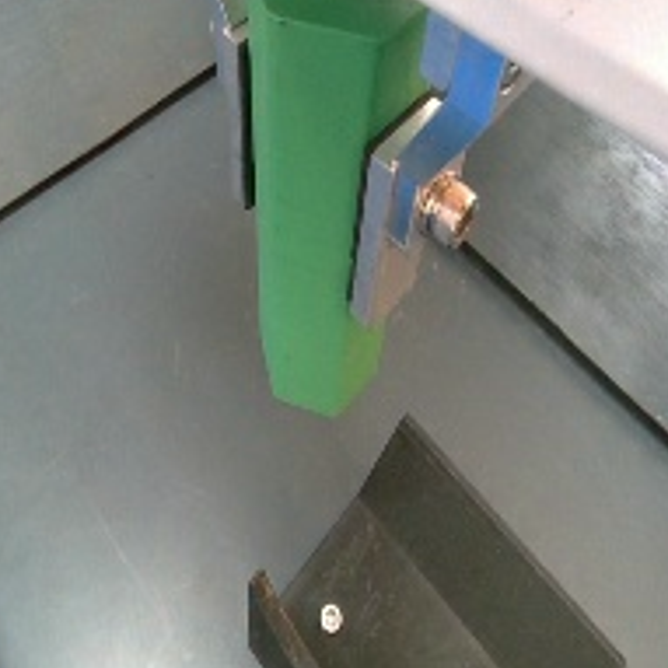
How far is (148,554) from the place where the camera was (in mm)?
256

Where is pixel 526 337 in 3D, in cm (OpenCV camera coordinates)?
(11.6, 0.2, 34.5)

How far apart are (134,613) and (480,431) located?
194 mm

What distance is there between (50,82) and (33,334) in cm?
12.7

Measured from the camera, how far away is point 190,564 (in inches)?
10.11

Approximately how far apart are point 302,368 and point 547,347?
21.7cm

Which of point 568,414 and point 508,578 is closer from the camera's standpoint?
point 508,578

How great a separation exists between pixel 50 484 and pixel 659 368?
329 millimetres

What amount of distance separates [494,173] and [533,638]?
0.677 feet

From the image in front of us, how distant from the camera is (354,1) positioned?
0.115 meters

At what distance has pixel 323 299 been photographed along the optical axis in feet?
0.509

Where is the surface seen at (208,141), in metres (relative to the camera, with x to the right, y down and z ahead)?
(-0.089, -0.102, 0.381)

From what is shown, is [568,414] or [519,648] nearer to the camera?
[519,648]

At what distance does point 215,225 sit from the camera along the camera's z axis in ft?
1.146

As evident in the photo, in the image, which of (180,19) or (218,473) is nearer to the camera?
(218,473)

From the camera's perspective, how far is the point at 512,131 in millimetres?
349

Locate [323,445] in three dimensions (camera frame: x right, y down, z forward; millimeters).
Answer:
(-6, 45, 294)

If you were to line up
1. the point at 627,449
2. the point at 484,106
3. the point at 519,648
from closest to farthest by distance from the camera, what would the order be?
the point at 484,106 → the point at 519,648 → the point at 627,449

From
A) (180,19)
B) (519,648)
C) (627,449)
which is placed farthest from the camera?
(180,19)

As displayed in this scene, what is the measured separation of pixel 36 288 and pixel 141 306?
0.064 metres

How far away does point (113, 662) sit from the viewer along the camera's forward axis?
0.234 meters

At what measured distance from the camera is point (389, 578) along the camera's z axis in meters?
0.262

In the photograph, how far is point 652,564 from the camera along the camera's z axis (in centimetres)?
29.2
